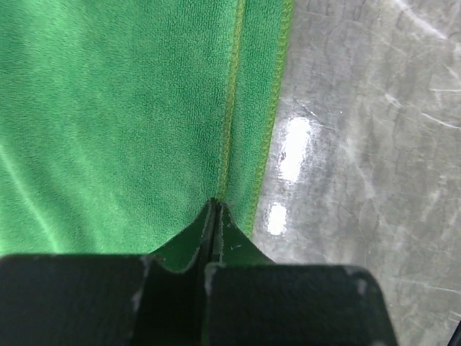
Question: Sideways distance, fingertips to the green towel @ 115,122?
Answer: left: 5.6 centimeters

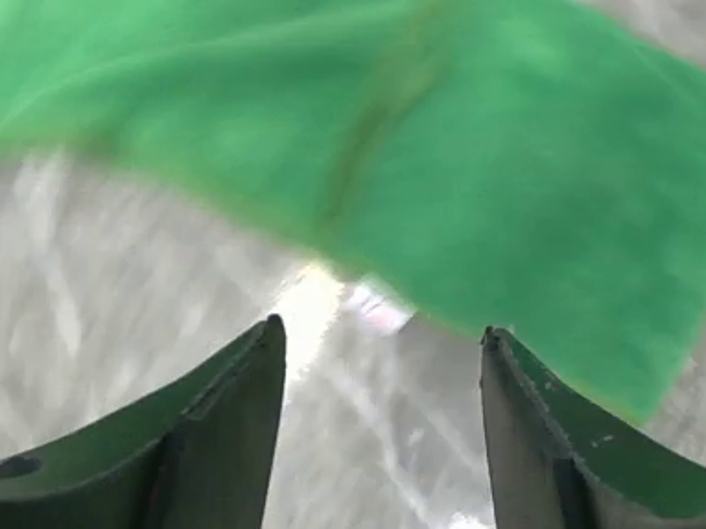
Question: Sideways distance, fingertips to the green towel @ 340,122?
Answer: left: 2.7 centimeters

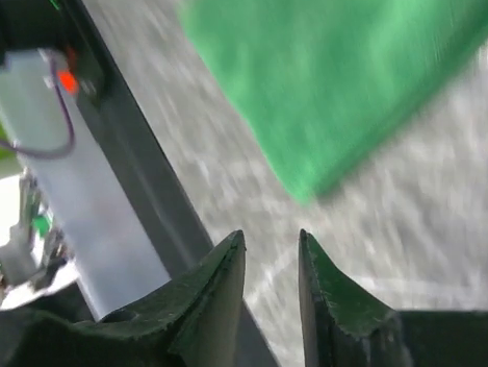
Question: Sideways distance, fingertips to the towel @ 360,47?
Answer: right: 4.2 centimeters

